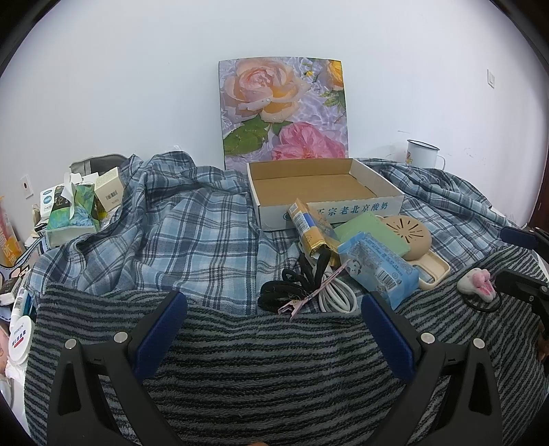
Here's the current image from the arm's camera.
1. how far is it point (220, 409) to point (362, 371)
Use cm. Reply in plain English.
~9.5 cm
2. Which one's nearer, point (415, 226) or point (362, 371)? Reply in plain English.
It looks like point (362, 371) is nearer.
3. Judging by depth only, is point (373, 373) nearer to the viewer than point (209, 277)? Answer yes or no.
yes
4. Does point (363, 305) appear closer to the camera than point (319, 219) in this picture? Answer yes or no.
yes
5. what depth is point (220, 409) at
Use cm. Reply in plain English.
8.2 cm or so.
